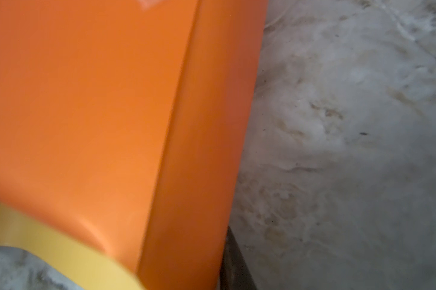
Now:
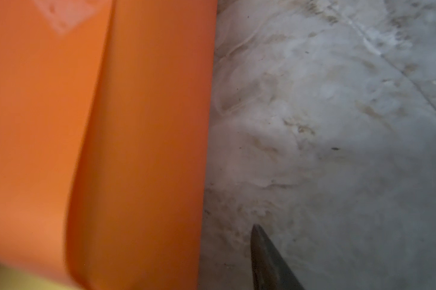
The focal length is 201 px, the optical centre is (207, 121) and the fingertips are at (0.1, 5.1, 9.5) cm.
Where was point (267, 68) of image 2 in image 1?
[295, 51]
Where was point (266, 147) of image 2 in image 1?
[291, 130]
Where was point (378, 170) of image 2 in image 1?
[408, 156]
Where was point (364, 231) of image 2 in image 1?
[391, 217]
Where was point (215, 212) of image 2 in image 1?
[236, 194]
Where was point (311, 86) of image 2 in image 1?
[340, 69]
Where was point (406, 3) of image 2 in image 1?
out of view
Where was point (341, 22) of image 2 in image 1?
[374, 6]
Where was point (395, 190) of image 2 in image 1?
[425, 177]
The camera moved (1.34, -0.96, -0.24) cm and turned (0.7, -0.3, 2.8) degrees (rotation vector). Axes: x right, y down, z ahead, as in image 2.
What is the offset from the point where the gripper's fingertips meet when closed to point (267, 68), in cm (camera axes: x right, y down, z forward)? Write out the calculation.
Match in image 1: (295, 51)
Lens distortion: small
Without the rotation = (295, 51) rotated by (-0.7, 0.3, -2.8) degrees = (292, 49)
Parallax in x = 292 - 267 = 25 px
Pixels from centre = 292 - 207 = 85 px
Depth = (focal length * move right - pixels from centre * move ahead) / parallax = (201 * 1.34 - 85 * (-0.24)) / 25 = (269.34 - (-20.4)) / 25 = 289.74 / 25 = 11.6 cm
Right of the camera: about 3.4 cm
Down from the camera: about -2.8 cm
From the fingertips = (right, down, depth) - fingertips = (3.4, -2.8, 11.6) - (0.1, 5.1, 9.5) = (3.3, -7.9, 2.1) cm
Would closing now pinch that exact spot? no
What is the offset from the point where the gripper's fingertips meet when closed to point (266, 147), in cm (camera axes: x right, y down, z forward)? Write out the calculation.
Match in image 1: (291, 130)
Lens distortion: small
Without the rotation = (291, 130) rotated by (-0.7, 0.3, -2.8) degrees = (293, 128)
Parallax in x = 293 - 266 = 27 px
Pixels from centre = 293 - 207 = 86 px
Depth = (focal length * move right - pixels from centre * move ahead) / parallax = (201 * 1.34 - 86 * (-0.24)) / 27 = (269.34 - (-20.64)) / 27 = 289.98 / 27 = 10.7 cm
Right of the camera = (x - centre x) * depth / focal length = (266 - 207) * 10.7 / 201 = 3.1 cm
Down from the camera = (y - centre y) * depth / focal length = (147 - 121) * 10.7 / 201 = 1.4 cm
From the fingertips = (right, down, depth) - fingertips = (3.1, 1.4, 10.7) - (0.1, 5.1, 9.5) = (3.0, -3.7, 1.2) cm
Would closing now pinch that exact spot? no
